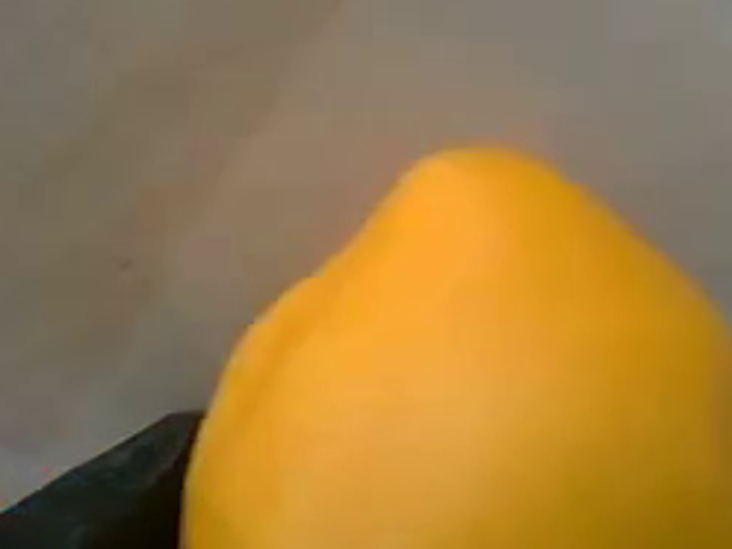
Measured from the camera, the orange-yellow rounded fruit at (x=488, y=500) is 6.6 centimetres away.
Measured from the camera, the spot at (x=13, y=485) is 10.1 centimetres away.
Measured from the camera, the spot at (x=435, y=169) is 8.1 centimetres away.
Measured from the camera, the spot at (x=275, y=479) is 7.2 centimetres away.
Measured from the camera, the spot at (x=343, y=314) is 7.6 centimetres away.
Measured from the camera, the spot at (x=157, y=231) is 9.1 centimetres away.
